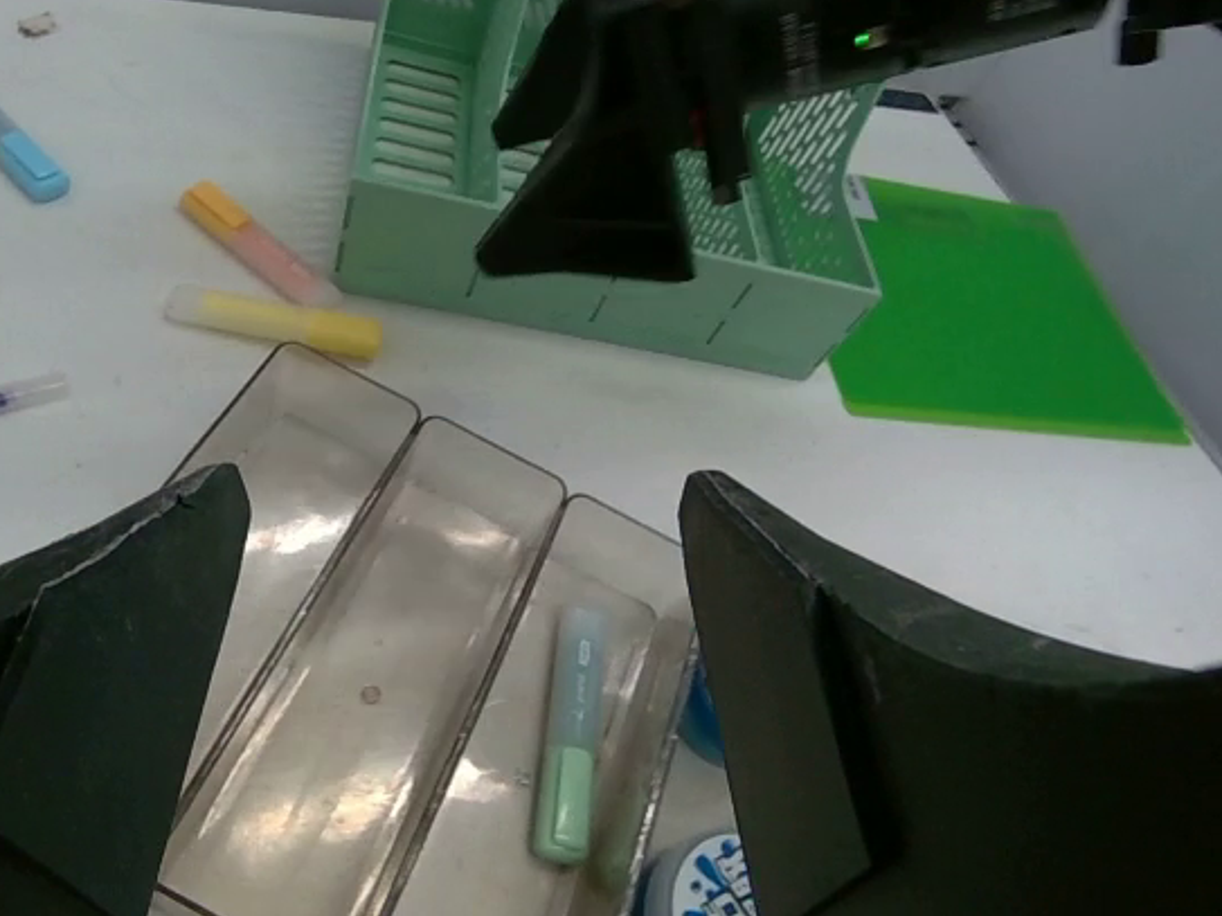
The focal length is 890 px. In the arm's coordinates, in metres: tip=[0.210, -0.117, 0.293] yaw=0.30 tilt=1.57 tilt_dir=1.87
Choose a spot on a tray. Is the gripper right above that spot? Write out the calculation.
Tray: at (352, 631)
Going straight down, the gripper lands at: (277, 846)
Gap right in the image ≈ 0.021 m
Gap up in the image ≈ 0.094 m
Image right, in the arm's axes = (cos(yaw), sin(yaw)) = (cos(0.30), sin(0.30)) = (0.955, 0.296)
Image up, in the arm's axes = (-sin(yaw), cos(yaw)) = (-0.296, 0.955)
Move = gap right × image right + gap up × image up = 0.021 × (0.955, 0.296) + 0.094 × (-0.296, 0.955) = (-0.008, 0.096) m
New position = tip + move = (0.210, -0.117) + (-0.008, 0.096) = (0.202, -0.021) m
Distance to move = √((-0.008)² + 0.096²) = 0.096 m
Lined up (within 0.02 m)? 0.096 ≥ 0.02, so no
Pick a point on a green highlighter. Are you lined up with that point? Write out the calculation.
Green highlighter: at (572, 764)
Going straight down, the gripper lands at: (277, 846)
Gap right in the image ≈ 0.123 m
Gap up in the image ≈ 0.038 m
Image right, in the arm's axes = (cos(yaw), sin(yaw)) = (cos(0.30), sin(0.30)) = (0.955, 0.296)
Image up, in the arm's axes = (-sin(yaw), cos(yaw)) = (-0.296, 0.955)
Move = gap right × image right + gap up × image up = 0.123 × (0.955, 0.296) + 0.038 × (-0.296, 0.955) = (0.106, 0.073) m
New position = tip + move = (0.210, -0.117) + (0.106, 0.073) = (0.316, -0.044) m
Distance to move = √(0.106² + 0.073²) = 0.129 m
Lined up (within 0.02 m)? 0.129 ≥ 0.02, so no
